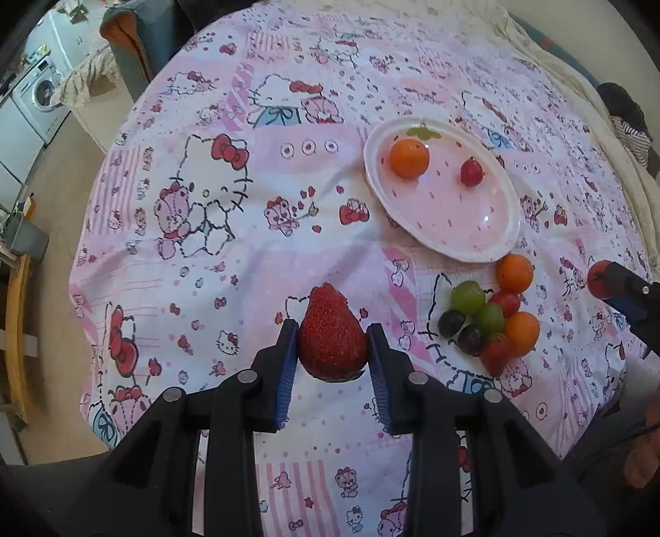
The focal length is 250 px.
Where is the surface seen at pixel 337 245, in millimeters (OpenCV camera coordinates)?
(5, -16, 210)

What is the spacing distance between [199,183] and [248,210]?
5.9 centimetres

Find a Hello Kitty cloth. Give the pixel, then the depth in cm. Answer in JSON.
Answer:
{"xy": [206, 231], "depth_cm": 21.3}

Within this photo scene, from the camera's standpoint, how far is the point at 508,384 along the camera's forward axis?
174mm

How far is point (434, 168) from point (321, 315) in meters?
0.25

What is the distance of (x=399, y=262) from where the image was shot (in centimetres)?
21.9

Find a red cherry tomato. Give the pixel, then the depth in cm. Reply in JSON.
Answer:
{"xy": [471, 172], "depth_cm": 25.6}

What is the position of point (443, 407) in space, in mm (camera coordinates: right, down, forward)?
(33, 42, 62)

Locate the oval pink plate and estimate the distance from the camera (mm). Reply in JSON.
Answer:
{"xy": [495, 244], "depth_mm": 229}

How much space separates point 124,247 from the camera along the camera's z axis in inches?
7.01

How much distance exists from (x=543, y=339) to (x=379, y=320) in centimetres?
19.6

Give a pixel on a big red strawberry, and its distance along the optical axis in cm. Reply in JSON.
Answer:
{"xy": [332, 335], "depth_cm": 10.7}

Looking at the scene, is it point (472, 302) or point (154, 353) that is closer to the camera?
point (154, 353)

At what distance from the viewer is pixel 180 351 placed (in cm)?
15.6

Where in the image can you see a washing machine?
(39, 95)

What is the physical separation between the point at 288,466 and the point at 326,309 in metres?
0.12

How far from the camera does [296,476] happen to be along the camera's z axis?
5.03 inches

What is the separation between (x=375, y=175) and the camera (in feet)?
0.77

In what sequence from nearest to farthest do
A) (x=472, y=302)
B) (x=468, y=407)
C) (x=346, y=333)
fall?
1. (x=468, y=407)
2. (x=346, y=333)
3. (x=472, y=302)

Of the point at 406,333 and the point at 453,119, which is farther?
the point at 453,119

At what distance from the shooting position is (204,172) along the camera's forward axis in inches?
8.42

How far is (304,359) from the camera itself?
0.11 meters
